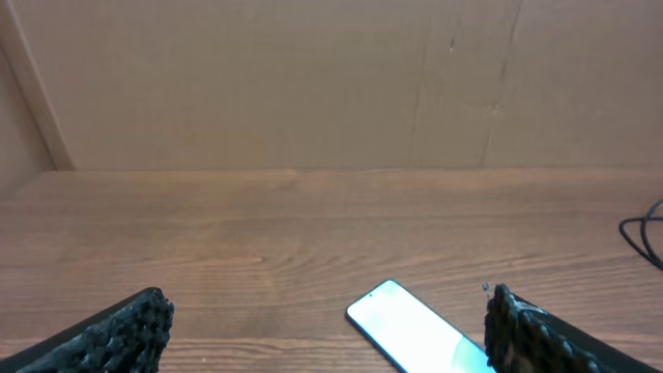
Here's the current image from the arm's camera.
axial distance tip to the phone @ x=425, y=346 (cm) = 16
lateral correction for the phone @ x=425, y=346 = right
wrist cam up-down from the tool axis to the phone @ x=425, y=346 (cm) = 21 down
